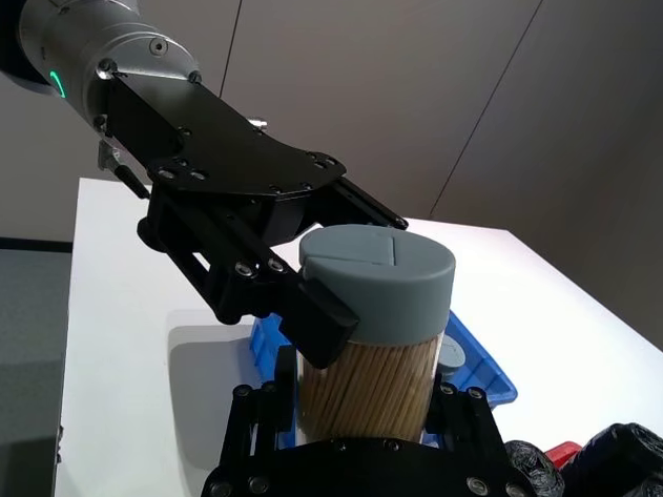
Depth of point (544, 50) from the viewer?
1624 millimetres.
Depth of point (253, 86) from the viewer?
1284 millimetres.
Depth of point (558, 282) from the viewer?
918 millimetres.
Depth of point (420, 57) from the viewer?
1445 millimetres.
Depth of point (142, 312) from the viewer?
424 millimetres.
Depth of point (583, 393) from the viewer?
624 millimetres.
